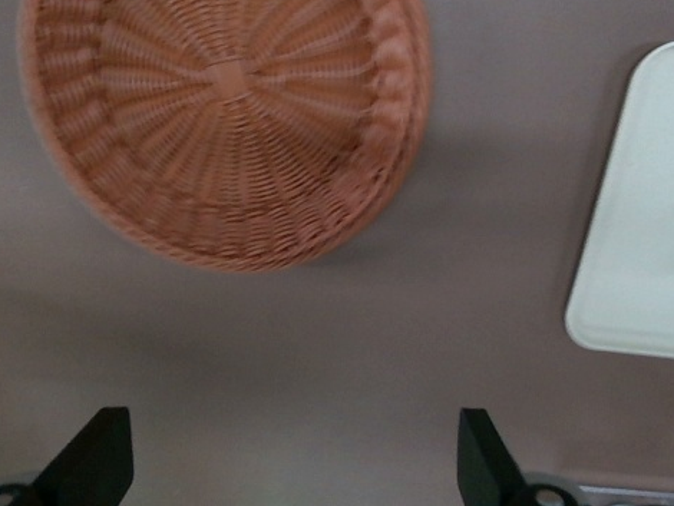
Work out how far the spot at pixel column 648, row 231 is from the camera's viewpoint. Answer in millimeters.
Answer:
468 mm
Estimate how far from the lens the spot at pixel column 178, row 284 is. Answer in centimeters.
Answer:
51.6 cm
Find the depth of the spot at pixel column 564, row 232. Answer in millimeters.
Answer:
475 mm
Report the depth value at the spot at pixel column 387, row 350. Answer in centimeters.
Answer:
52.9 cm
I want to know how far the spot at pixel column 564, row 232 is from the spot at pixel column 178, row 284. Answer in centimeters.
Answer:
34.7 cm
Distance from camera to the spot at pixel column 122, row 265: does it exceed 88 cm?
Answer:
No
